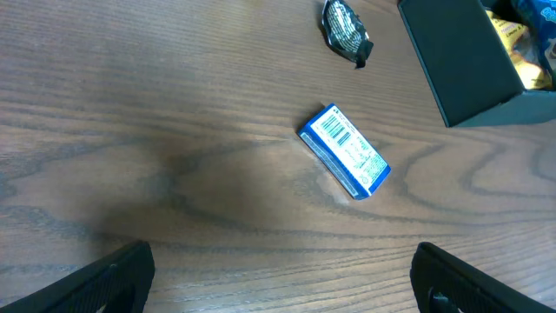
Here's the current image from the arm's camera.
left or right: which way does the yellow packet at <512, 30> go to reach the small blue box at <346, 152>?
left
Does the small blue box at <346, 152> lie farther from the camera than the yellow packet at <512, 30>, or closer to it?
closer
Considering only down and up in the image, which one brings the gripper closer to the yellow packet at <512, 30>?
up
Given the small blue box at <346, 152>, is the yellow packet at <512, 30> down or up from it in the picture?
up
